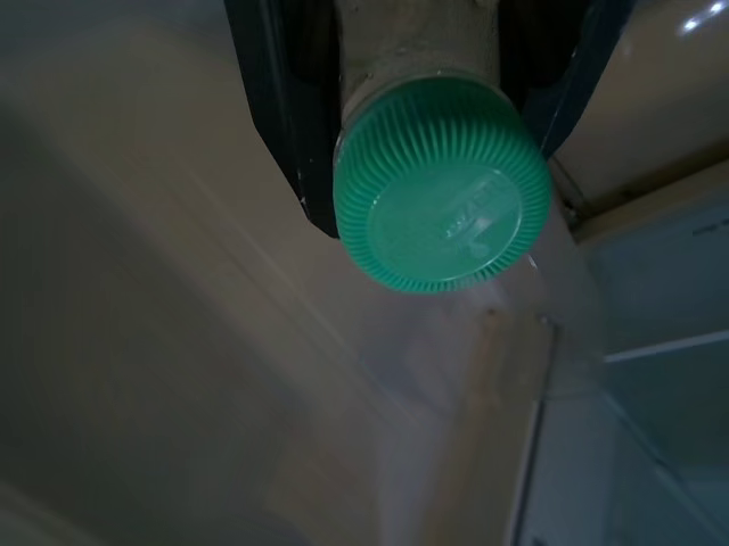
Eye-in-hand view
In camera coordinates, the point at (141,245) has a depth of 263 mm.
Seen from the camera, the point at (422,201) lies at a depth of 64 mm.
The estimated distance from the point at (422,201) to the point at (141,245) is 242 mm.
